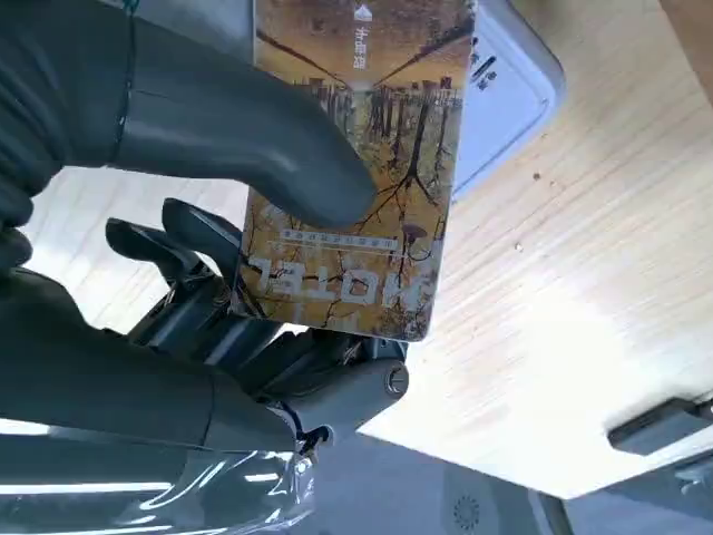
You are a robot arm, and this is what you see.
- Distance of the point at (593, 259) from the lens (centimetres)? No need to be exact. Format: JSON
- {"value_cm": 24}
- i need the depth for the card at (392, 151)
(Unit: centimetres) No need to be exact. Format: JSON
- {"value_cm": 12}
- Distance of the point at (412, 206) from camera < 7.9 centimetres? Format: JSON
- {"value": false}
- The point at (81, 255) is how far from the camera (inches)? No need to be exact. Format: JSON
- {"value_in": 9}
